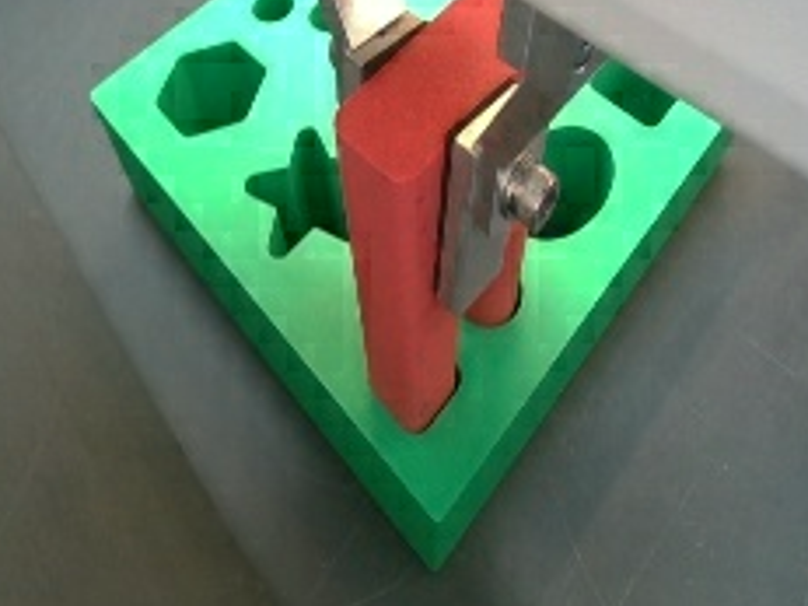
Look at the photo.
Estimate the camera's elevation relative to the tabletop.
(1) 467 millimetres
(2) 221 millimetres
2
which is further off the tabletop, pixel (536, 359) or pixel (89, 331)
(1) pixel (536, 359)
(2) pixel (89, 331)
1
